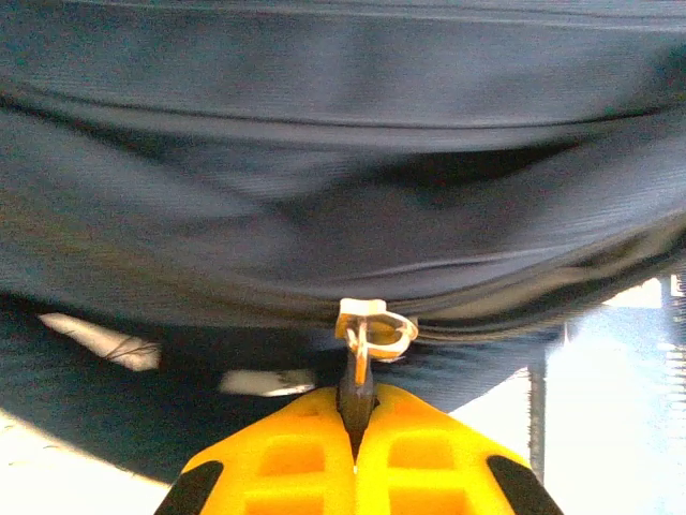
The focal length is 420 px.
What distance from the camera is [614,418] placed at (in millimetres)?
166

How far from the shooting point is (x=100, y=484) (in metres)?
0.13

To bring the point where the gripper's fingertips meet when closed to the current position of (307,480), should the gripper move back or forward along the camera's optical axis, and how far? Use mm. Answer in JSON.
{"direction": "back", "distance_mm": 35}

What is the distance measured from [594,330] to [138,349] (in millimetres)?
167

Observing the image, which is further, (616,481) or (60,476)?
(616,481)

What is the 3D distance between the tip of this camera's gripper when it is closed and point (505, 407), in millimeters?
88

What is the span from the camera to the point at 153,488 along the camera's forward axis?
129 mm

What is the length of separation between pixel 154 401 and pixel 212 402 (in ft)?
0.05

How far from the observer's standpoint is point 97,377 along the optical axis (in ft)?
0.39

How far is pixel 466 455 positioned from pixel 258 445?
33 mm

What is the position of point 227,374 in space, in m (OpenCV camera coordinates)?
(-0.036, 0.035, 0.125)

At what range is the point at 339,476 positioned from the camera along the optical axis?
0.06 meters

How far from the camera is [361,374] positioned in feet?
0.24

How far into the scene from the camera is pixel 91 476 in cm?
12.6

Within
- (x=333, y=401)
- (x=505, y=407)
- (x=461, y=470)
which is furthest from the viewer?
(x=505, y=407)

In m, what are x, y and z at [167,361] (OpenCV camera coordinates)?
(-0.053, 0.031, 0.123)

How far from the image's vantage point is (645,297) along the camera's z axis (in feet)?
0.56

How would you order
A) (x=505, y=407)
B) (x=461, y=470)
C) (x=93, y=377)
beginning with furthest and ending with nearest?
1. (x=505, y=407)
2. (x=93, y=377)
3. (x=461, y=470)

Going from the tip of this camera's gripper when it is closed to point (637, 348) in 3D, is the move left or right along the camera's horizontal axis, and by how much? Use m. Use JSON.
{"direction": "right", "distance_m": 0.118}

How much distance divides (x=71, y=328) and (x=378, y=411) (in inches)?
3.81

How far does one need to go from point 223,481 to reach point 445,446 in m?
0.04

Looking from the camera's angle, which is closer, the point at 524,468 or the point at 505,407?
the point at 524,468

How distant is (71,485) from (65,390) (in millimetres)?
35

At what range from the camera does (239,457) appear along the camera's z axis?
64 millimetres

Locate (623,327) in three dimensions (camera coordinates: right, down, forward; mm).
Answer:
(114, 29, 170)

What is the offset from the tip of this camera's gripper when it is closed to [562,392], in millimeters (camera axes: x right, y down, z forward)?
(82, 18, 68)

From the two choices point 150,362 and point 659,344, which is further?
point 659,344
